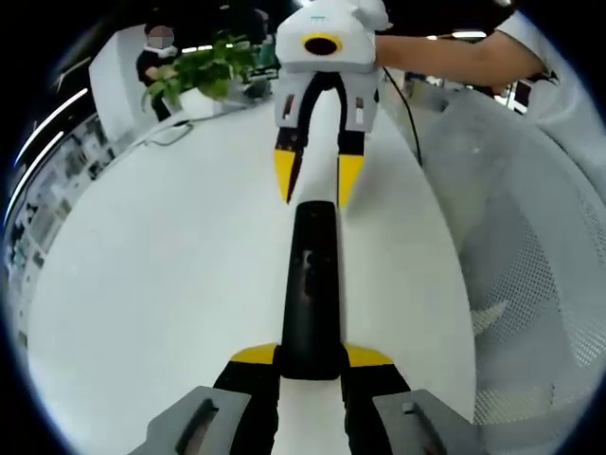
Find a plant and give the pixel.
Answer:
(204,71)

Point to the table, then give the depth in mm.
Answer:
[170,284], 157 mm

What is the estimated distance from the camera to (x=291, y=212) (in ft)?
0.670

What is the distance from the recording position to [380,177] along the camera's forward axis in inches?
9.31

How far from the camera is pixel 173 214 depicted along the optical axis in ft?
0.708

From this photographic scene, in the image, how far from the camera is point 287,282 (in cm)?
15.1

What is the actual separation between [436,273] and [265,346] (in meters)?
0.151

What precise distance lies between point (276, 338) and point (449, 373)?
0.137m

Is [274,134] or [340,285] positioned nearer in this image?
[340,285]

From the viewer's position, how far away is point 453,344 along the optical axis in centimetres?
11.6

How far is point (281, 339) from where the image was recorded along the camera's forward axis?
0.413 ft

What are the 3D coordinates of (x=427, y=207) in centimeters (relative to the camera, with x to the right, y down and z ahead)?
(13.1, -4.2, 20.3)

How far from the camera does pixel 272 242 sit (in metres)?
0.183

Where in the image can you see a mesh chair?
(530,275)

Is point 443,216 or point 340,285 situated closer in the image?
point 340,285

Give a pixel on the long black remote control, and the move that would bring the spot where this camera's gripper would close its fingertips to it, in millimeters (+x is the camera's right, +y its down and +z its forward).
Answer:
(311,294), offset (1, -15, 13)

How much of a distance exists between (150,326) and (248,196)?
18.0cm

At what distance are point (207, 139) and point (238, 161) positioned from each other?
188mm

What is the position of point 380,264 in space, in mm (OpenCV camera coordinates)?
(56, 18, 163)

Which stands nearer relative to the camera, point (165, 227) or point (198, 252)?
point (198, 252)

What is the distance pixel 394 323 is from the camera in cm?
13.3
